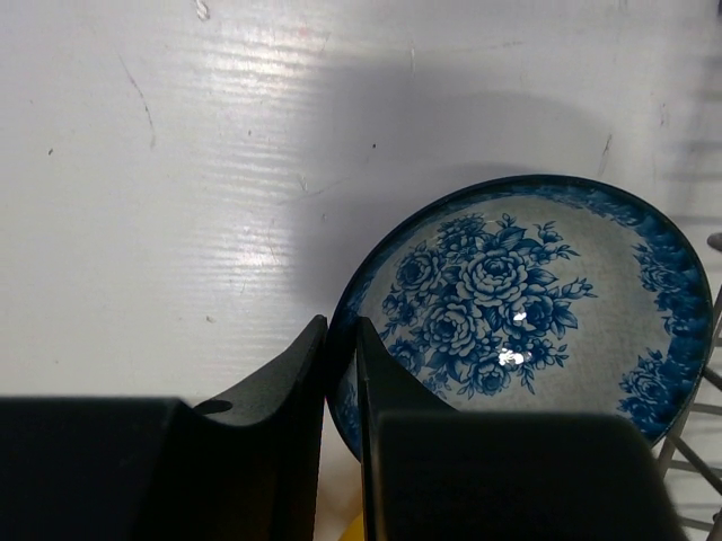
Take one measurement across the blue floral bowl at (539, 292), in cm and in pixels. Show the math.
True size ≈ 12.7 cm
Edge pixels: (333, 321), (711, 303)
Size in pixels = √((711 − 333)² + (321 − 303)²) = 378 px
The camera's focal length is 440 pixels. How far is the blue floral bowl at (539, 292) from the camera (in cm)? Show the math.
Depth = focal length × true size / size in pixels = 440 × 12.7 / 378 = 14.8 cm
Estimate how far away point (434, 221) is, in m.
0.15
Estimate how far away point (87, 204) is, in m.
0.17
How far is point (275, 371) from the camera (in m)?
0.10
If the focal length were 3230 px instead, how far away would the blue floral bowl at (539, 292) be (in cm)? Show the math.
Depth = focal length × true size / size in pixels = 3230 × 12.7 / 378 = 108.5 cm
